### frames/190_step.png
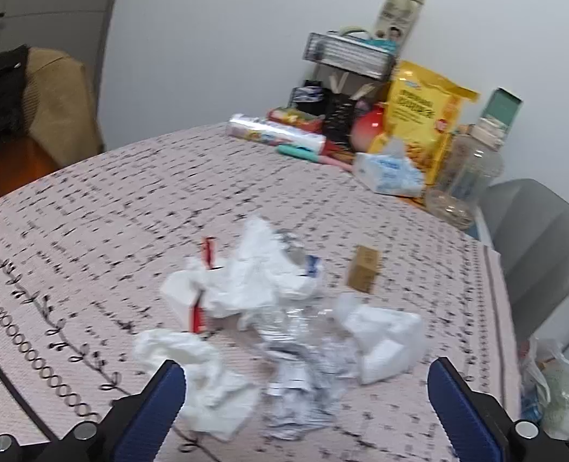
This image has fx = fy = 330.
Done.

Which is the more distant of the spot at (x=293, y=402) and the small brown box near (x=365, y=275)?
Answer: The small brown box near (x=365, y=275)
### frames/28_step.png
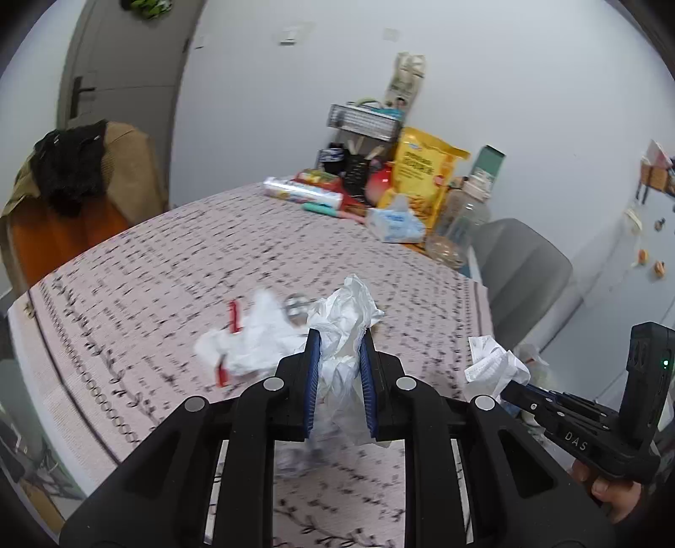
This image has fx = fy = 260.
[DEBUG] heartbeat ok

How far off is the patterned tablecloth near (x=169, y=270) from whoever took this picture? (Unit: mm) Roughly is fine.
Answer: Approx. 328 millimeters
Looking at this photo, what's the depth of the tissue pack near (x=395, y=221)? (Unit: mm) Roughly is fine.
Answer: Approx. 585 millimeters
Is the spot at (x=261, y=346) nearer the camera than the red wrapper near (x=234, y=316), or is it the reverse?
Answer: The spot at (x=261, y=346)
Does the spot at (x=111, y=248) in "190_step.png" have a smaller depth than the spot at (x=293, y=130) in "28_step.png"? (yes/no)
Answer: Yes
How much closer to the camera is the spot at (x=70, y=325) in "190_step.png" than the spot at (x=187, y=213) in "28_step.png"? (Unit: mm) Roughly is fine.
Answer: 247 millimeters
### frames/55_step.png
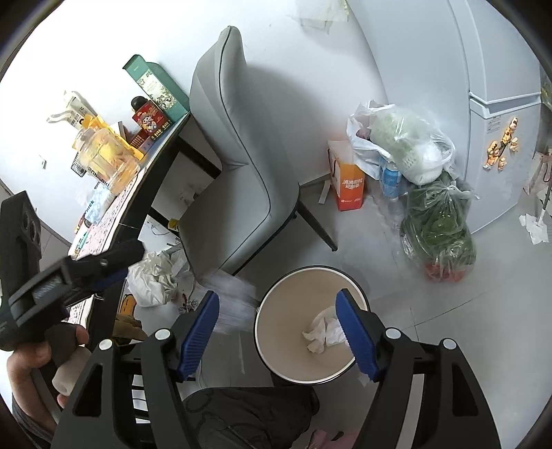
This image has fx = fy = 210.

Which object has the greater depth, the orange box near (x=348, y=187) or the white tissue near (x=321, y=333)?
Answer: The orange box
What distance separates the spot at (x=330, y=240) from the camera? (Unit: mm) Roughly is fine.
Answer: Approx. 845 millimeters
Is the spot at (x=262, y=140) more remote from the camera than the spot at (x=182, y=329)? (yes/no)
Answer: Yes
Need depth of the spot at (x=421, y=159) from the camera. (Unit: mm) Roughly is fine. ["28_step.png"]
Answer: Approx. 685 millimeters
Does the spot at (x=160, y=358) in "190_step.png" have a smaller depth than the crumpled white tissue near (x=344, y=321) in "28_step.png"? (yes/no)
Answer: No
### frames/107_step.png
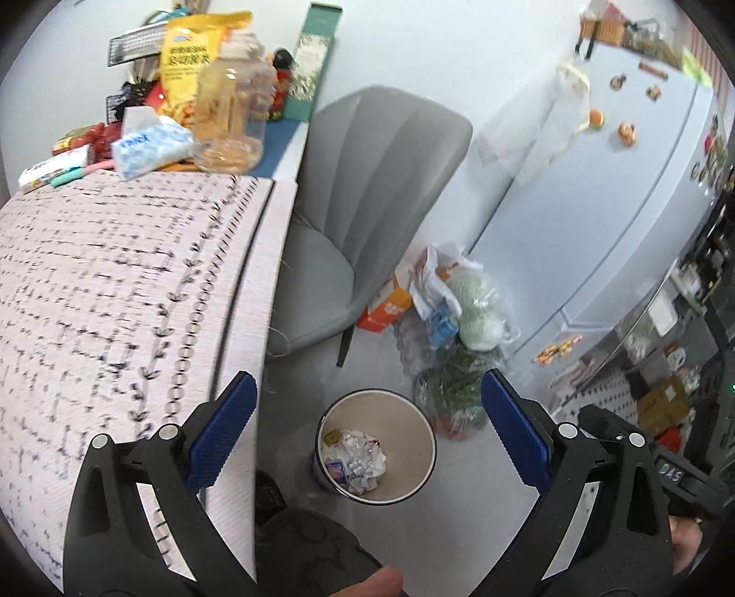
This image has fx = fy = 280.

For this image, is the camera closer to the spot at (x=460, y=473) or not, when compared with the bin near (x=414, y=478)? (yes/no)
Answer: No
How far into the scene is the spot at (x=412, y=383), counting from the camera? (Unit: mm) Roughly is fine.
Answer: Approx. 1062 millimeters
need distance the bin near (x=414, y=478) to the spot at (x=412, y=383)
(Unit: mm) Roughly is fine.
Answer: Approx. 570 millimeters
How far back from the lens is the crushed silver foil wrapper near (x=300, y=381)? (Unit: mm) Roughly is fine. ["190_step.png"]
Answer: Approx. 188 millimeters
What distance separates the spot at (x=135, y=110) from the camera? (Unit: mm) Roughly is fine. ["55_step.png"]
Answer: Approx. 542 millimeters
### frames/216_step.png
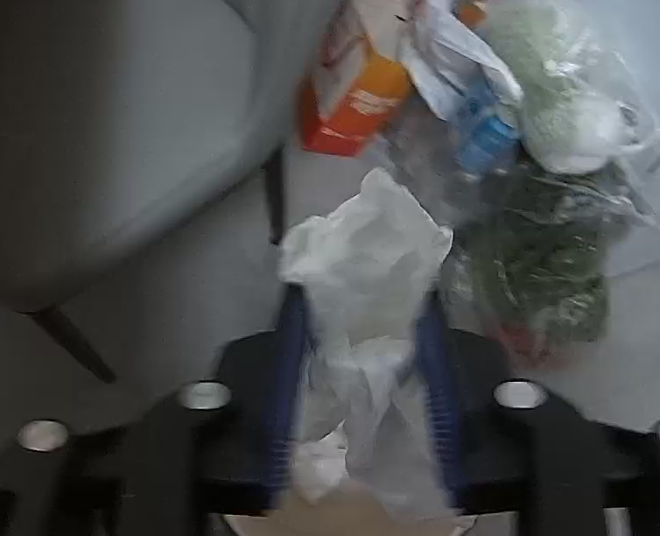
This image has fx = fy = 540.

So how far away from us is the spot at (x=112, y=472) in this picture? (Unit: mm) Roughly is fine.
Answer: Approx. 72 millimeters
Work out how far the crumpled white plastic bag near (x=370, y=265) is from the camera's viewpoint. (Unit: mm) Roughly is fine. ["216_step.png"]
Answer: Approx. 127 millimeters
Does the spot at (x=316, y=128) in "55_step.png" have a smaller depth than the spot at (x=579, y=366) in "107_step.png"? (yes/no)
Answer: Yes
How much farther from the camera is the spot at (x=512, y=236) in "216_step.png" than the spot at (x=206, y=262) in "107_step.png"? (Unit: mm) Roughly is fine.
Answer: 534 millimeters
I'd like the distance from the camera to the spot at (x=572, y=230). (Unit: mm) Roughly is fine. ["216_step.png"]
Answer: Approx. 711 millimeters
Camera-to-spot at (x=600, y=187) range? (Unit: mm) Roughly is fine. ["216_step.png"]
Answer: Approx. 680 millimeters
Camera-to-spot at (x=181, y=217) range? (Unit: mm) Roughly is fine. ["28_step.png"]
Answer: Approx. 450 millimeters
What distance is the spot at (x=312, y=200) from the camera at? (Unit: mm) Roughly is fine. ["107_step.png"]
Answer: Approx. 782 millimeters
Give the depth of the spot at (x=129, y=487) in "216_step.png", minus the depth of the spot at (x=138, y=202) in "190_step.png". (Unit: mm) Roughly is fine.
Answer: -327 millimeters
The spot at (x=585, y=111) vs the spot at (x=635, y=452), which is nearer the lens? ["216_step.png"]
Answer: The spot at (x=635, y=452)
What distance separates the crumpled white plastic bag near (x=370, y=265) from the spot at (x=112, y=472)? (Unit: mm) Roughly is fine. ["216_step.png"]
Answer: Approx. 76 millimeters
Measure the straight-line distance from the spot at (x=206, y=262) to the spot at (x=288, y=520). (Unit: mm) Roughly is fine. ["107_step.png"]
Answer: Approx. 340 millimeters
